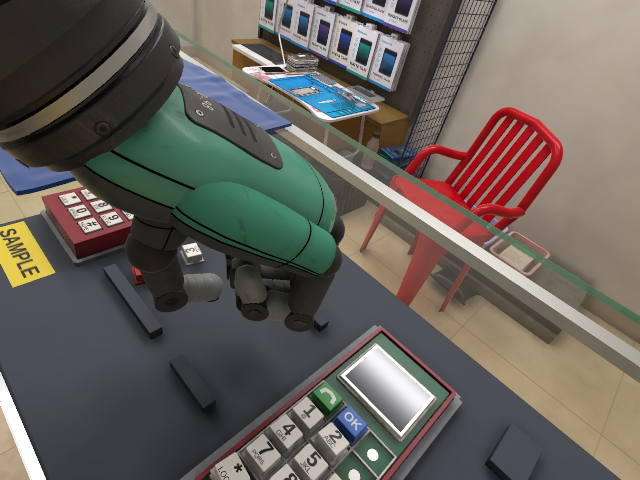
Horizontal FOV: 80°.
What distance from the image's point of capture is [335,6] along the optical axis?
2.155m

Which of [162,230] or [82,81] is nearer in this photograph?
[82,81]

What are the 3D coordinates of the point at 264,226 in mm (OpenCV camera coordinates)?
(-19, -5, 128)

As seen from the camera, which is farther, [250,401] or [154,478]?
[250,401]

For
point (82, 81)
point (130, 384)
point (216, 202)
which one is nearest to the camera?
point (82, 81)

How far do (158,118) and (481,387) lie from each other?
25.2cm

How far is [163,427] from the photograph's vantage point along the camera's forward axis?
7.85 inches

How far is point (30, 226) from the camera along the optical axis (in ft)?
0.935

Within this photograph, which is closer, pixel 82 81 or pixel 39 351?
pixel 82 81

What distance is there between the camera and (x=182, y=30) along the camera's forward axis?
3.138 m

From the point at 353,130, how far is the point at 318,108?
433 millimetres

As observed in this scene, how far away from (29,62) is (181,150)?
0.128 ft

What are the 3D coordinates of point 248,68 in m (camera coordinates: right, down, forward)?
(-0.355, -0.851, 1.899)

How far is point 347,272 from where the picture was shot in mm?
316

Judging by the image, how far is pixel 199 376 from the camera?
0.735ft

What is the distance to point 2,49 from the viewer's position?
77 millimetres

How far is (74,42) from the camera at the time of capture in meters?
0.085

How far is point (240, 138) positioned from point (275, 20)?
2.657 meters

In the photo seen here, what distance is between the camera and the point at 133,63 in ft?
0.316

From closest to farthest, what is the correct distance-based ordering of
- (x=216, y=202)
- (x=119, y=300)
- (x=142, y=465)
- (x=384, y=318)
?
(x=216, y=202) < (x=142, y=465) < (x=119, y=300) < (x=384, y=318)

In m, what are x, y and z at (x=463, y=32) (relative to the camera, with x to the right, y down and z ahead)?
(0.662, -0.957, 1.766)

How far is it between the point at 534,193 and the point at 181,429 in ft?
4.261

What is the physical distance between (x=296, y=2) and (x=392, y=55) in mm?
741
